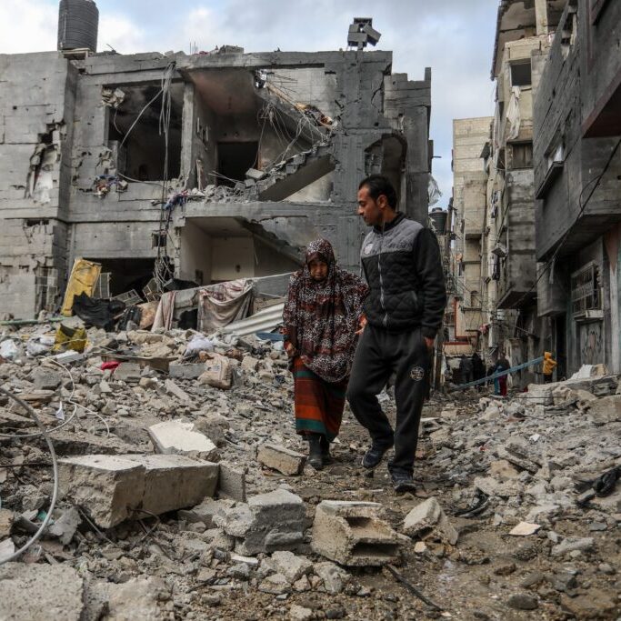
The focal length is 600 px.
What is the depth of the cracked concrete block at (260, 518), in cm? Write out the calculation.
Edge pixels: (217, 526), (304, 503)
True size ≈ 38.9 cm
Size in the image = √((304 − 217)² + (526 − 503)²) = 90 px
Depth = focal length × true size / size in the image = 600 × 38.9 / 90 = 259.3 cm
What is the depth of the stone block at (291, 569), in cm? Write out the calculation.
Edge pixels: (272, 566), (312, 566)
True size ≈ 15.7 cm
Size in the image = 312 − 272 = 40 px
Depth = focal length × true size / size in the image = 600 × 15.7 / 40 = 235.5 cm
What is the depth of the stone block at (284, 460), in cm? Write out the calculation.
Edge pixels: (256, 451), (303, 468)
True size ≈ 35.1 cm
Size in the image = √((303 − 256)² + (468 − 451)²) = 50 px
Depth = focal length × true size / size in the image = 600 × 35.1 / 50 = 421.2 cm
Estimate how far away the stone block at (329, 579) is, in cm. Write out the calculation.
Edge pixels: (313, 566), (345, 586)
True size ≈ 14.6 cm
Size in the image = √((345 − 313)² + (586 − 566)²) = 38 px
Depth = focal length × true size / size in the image = 600 × 14.6 / 38 = 230.5 cm
